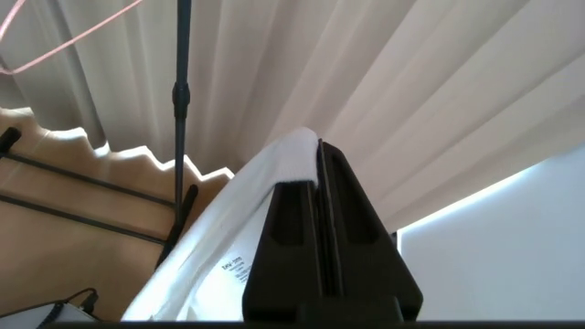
the surface at <14, 111> range from camera ... 124.5 cm
nearer to lens (the surface at <37, 75> / the surface at <132, 164>) ... the surface at <37, 75>
real distance the surface at <132, 164> to the surface at <497, 280> ... 145.8 cm
viewer distance to the surface at <497, 280> ... 91.9 cm
farther item, the surface at <489, 21> vs the surface at <103, 235> ... the surface at <103, 235>
direct distance the surface at <14, 111>–the surface at <103, 235> ... 68.4 cm
the surface at <145, 225> observed depth ... 120.8 cm
